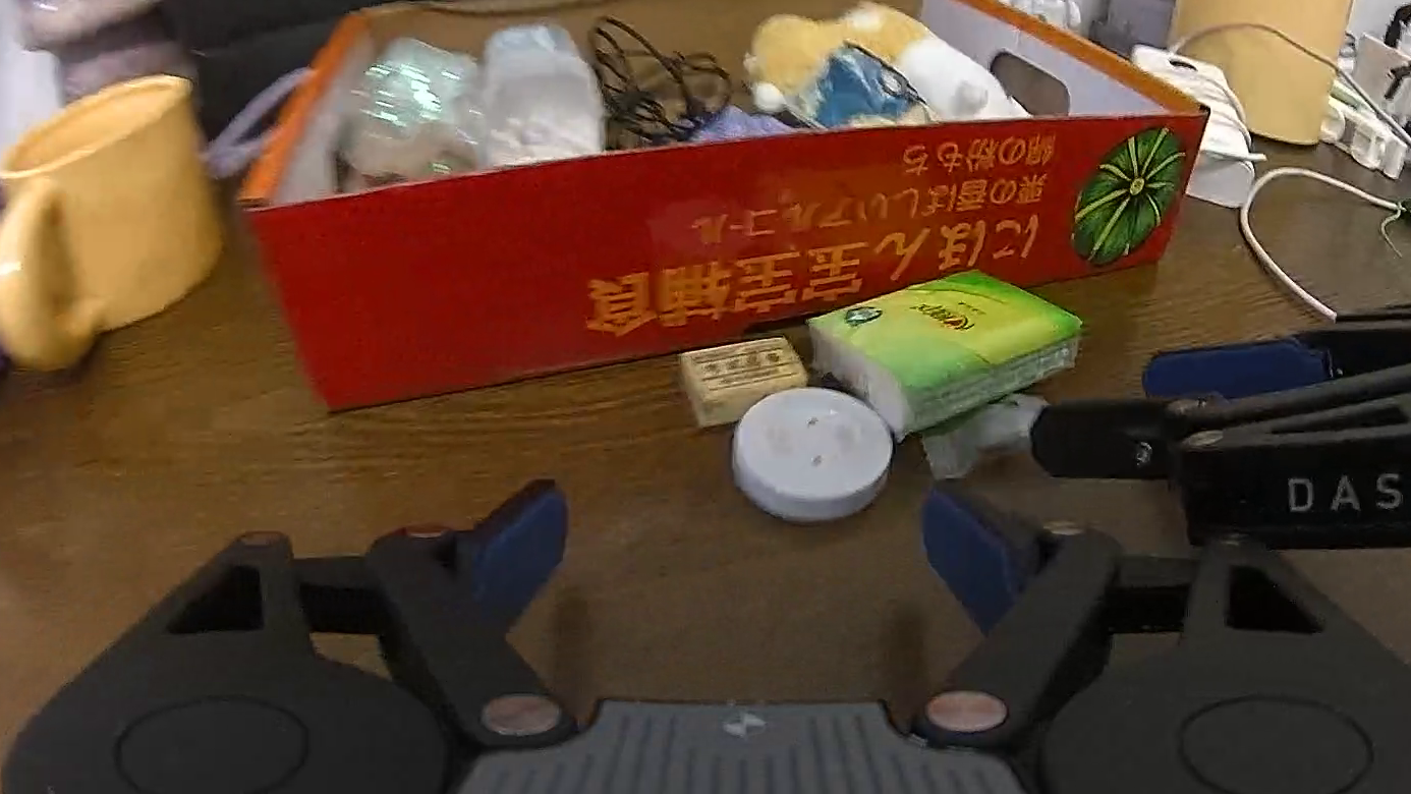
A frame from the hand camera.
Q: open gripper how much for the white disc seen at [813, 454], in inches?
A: approx. 1.6 in
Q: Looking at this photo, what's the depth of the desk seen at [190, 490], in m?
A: approx. 0.174 m
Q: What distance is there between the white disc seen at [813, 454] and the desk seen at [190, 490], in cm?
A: approx. 18.0 cm
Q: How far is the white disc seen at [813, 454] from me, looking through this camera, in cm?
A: approx. 19.0 cm
